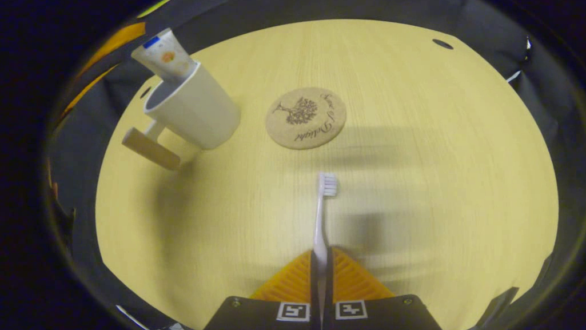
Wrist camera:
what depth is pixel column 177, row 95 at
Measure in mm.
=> In this image, the depth of pixel column 177, row 95 is roughly 119 mm.
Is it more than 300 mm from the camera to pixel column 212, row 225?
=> no
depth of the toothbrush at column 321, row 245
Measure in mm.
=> Along the camera's viewing axis, the toothbrush at column 321, row 245 is 133 mm out.
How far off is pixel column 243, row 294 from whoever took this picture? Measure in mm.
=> Pixel column 243, row 294 is at a depth of 136 mm.
